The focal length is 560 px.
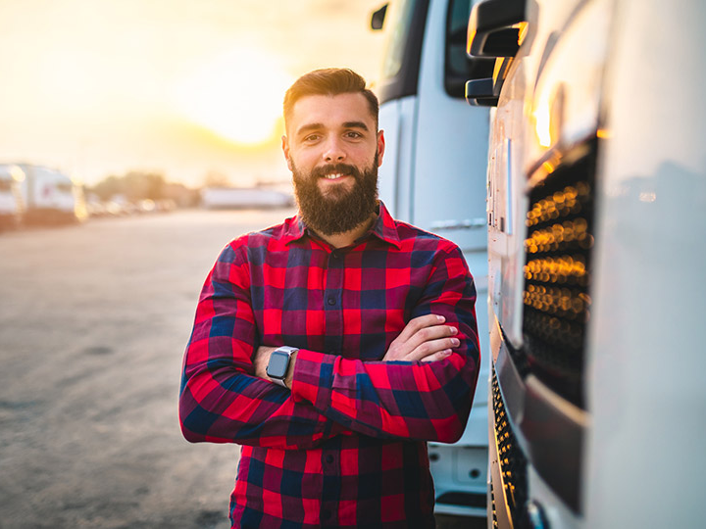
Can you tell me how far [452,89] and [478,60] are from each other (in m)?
0.16

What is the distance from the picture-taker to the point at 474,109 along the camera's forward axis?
8.49 feet

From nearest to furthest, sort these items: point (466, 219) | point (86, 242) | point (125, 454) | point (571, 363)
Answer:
point (571, 363) < point (466, 219) < point (125, 454) < point (86, 242)

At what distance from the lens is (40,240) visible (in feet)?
65.7

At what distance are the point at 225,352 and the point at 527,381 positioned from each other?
94cm

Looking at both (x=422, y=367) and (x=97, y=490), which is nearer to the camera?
(x=422, y=367)

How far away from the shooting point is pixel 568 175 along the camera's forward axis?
33.8 inches

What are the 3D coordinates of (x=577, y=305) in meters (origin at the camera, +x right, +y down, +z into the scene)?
(0.32, 0.06, 0.82)

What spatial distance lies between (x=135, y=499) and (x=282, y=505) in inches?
67.1

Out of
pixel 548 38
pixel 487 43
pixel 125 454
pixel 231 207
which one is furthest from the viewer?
pixel 231 207

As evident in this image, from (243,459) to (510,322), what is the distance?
3.04 ft

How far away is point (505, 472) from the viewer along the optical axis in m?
1.30

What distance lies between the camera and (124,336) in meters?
6.31

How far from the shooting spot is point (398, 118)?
2.67 metres

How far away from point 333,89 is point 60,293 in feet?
28.4

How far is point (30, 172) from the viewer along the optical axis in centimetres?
2929

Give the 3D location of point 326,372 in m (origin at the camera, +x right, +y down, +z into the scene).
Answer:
(-0.08, 0.30, 1.53)

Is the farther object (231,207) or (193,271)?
(231,207)

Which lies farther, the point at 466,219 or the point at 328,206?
the point at 466,219

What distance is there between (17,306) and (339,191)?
7782 millimetres

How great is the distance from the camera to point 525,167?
1.14 meters

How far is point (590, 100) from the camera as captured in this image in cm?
78

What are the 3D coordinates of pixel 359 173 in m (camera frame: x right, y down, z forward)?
(0.02, -0.30, 1.84)
